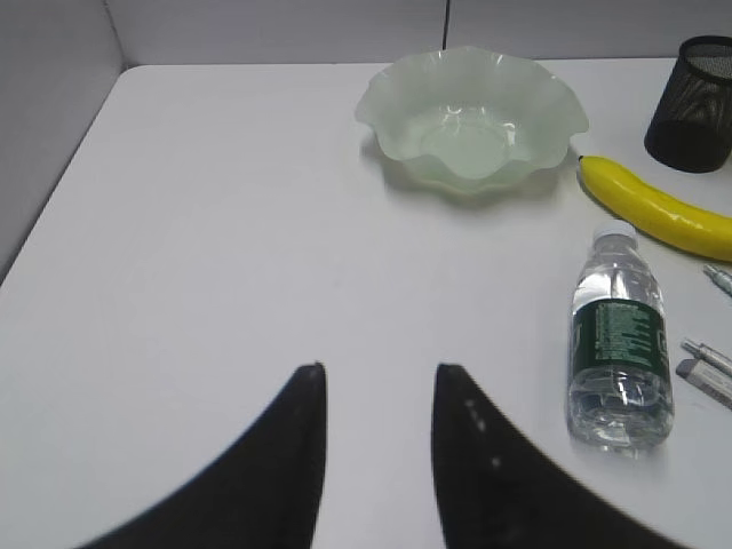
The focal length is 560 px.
### Relative to the camera, is the bottle seen at [618, 339] farther off than the spot at pixel [241, 309]? Answer in JSON.
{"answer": false}

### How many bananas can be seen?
There is one banana.

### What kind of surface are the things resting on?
They are resting on a plain white tabletop.

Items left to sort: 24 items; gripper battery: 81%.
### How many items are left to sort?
There are 24 items left to sort.

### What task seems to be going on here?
A gripper seems to be getting ready to pick up or sort things on a table.

